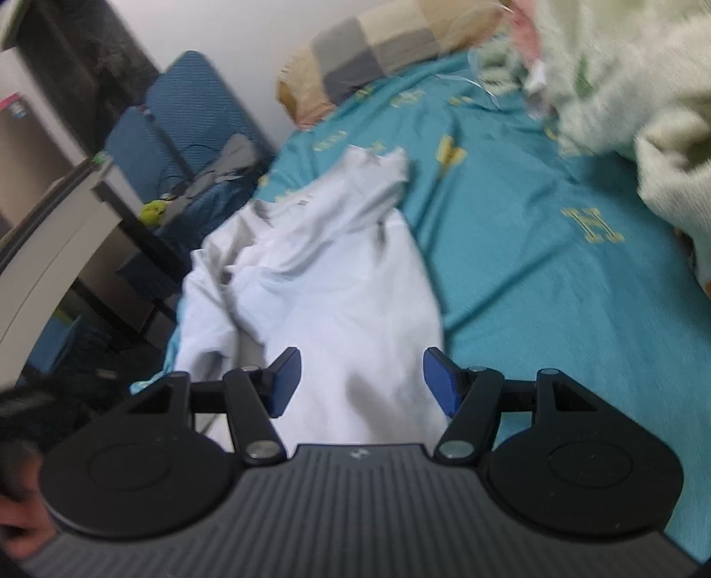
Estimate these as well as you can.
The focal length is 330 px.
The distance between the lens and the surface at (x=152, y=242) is seven hundred seventy millimetres.
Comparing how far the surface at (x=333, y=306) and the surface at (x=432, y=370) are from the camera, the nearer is the surface at (x=432, y=370).
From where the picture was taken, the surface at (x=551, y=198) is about two hundred fifty-seven millimetres away.
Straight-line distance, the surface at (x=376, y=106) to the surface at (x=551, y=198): four hundred ninety-nine millimetres.
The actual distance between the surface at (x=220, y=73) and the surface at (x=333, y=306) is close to one thousand two hundred sixty-three millimetres.
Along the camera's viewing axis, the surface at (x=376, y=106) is six hundred thirty-seven millimetres out.
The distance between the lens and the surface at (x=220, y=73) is one thousand thirty-five millimetres.
